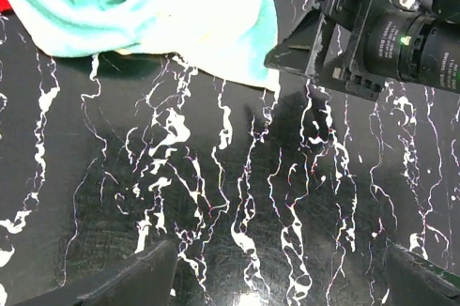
**Please estimate how far the towel @ (213, 19) lies ahead of the gripper tips along its pointing axis.**
0.337 meters

**Is the towel @ (213, 19) on the gripper's right or left side?**
left

